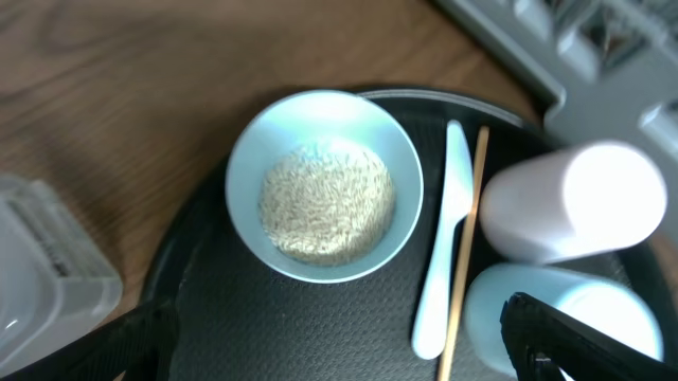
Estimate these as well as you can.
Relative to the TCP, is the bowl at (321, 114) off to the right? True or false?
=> False.
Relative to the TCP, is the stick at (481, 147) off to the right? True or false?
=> True.
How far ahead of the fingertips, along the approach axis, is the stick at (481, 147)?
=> 182 millimetres or so.
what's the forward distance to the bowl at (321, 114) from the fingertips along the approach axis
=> Still 164 millimetres.
